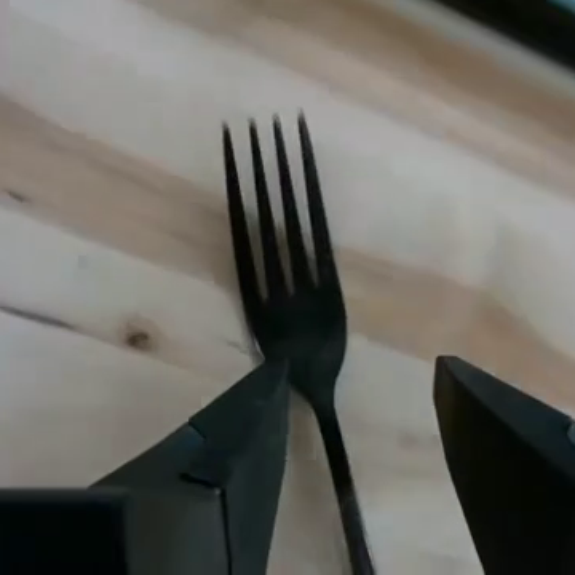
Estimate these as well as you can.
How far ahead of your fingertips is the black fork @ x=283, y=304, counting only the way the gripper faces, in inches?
0.8 inches.
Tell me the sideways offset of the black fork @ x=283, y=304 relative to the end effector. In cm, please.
1.9 centimeters left.
